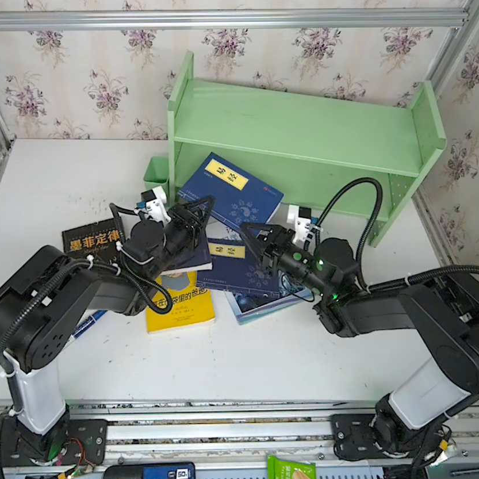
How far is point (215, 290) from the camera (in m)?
0.915
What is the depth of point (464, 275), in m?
0.524
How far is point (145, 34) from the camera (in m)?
1.068
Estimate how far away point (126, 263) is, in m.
0.721
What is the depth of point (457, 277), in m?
0.523
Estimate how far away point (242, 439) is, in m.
0.758
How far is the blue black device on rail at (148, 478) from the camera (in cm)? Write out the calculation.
Edge pixels: (101, 478), (195, 478)
Actual size ≈ 15.0 cm
Size in the image = 195 − 101 = 94 px
Focal length ≈ 420 px
Depth = focal length × actual size / size in the image = 420 × 15.0 / 94 = 67.0 cm
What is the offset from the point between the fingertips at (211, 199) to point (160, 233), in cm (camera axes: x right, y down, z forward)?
-9.4, 5.0, -15.8
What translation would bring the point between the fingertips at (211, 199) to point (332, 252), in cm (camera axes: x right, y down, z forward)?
19.3, 8.1, -16.7
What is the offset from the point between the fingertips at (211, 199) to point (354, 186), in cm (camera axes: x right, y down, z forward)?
27.1, -2.9, -6.2
